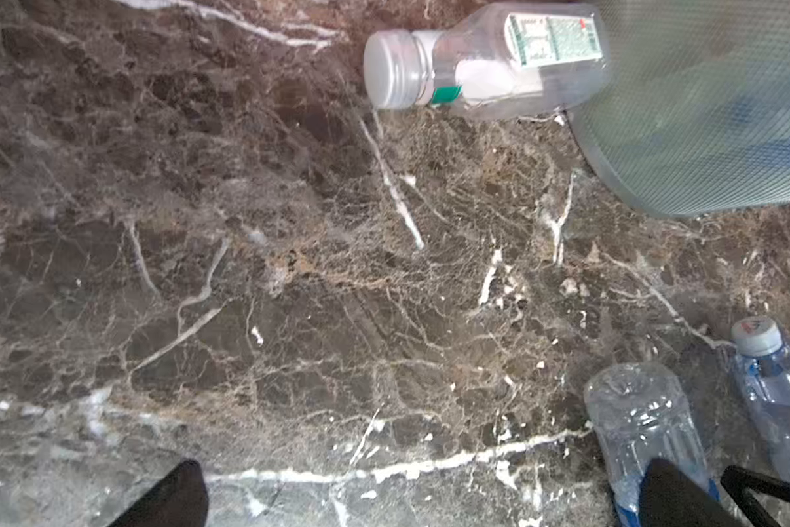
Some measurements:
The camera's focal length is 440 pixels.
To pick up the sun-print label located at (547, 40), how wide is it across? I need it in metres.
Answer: 0.030
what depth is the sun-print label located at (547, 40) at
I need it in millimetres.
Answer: 271
